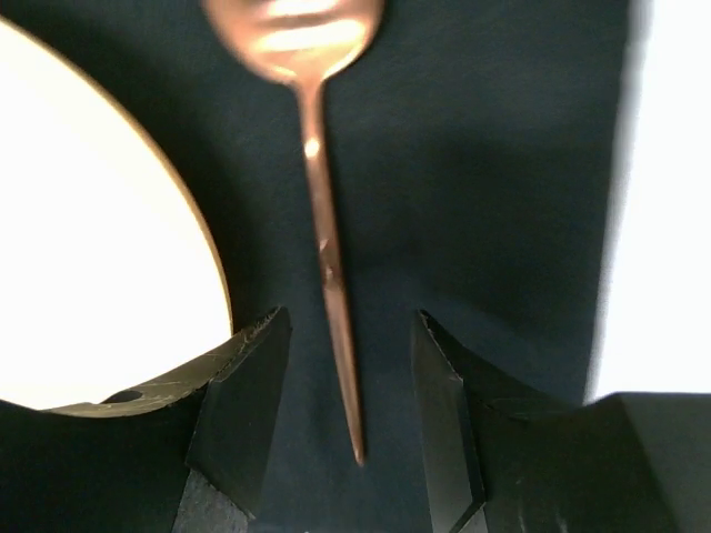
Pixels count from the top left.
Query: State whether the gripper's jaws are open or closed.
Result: Open
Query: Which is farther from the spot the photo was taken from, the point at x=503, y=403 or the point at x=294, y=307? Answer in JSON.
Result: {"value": "point at x=294, y=307"}
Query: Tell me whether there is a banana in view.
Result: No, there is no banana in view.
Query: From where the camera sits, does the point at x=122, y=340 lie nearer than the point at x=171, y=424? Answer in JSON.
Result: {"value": false}
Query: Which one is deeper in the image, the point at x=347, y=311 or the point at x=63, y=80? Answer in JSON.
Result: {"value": "point at x=347, y=311"}
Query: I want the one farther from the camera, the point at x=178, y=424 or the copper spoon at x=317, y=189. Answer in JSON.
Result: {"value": "copper spoon at x=317, y=189"}
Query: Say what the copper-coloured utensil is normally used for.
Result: It is normally used for eating, serving or stirring food.
